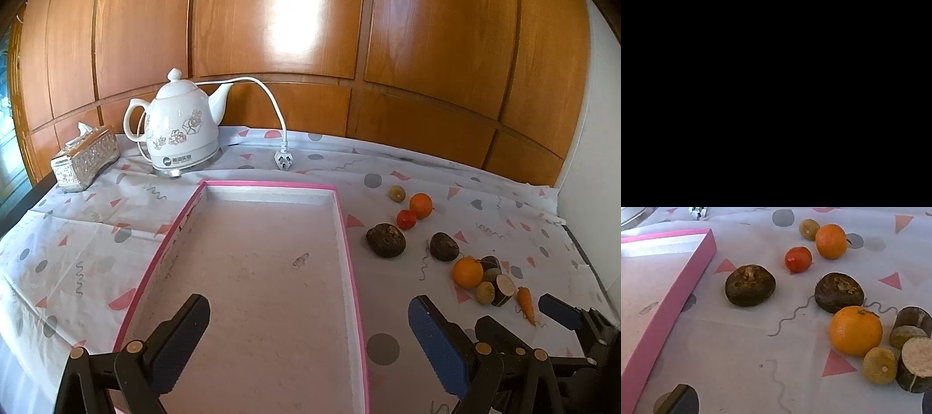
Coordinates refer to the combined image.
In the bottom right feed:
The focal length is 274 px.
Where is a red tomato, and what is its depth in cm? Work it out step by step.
Pixel: (798, 260)
Endpoints: (785, 262), (812, 257)
Apparent size = √((812 − 785)² + (262 − 257)²) = 27 px
True size ≈ 2.9 cm
Depth = focal length × true size ÷ apparent size = 274 × 2.9 ÷ 27 = 29.4 cm
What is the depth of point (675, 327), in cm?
22.9
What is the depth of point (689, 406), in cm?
9.7
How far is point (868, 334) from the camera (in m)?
0.20
